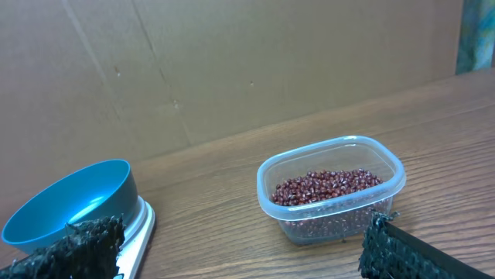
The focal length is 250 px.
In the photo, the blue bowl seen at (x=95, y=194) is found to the left of the gripper.
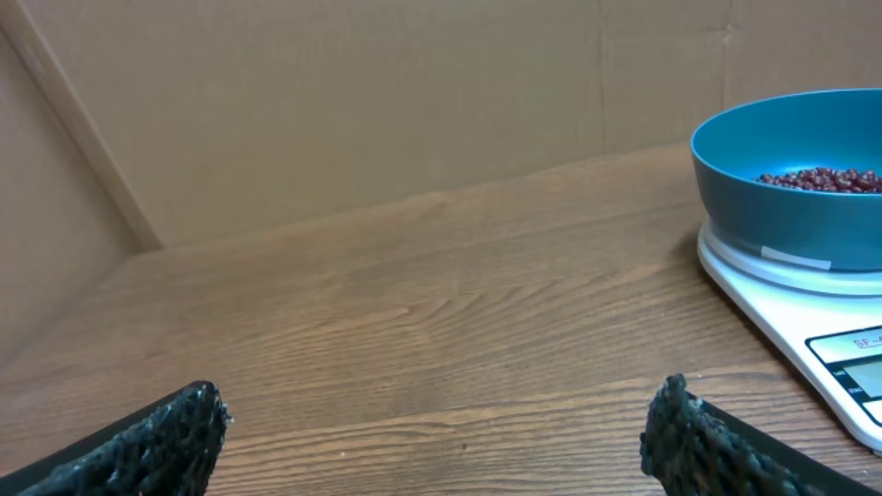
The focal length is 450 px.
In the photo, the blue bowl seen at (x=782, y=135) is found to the right of the gripper.
